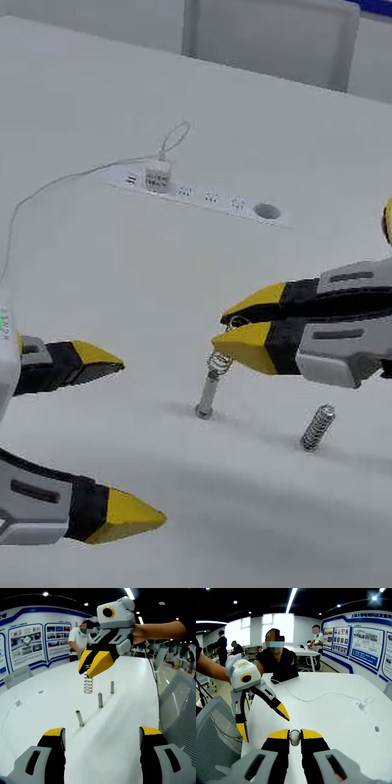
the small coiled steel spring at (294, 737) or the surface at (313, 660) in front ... the small coiled steel spring at (294, 737)
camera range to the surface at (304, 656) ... 233 centimeters
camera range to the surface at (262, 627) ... 344 centimeters
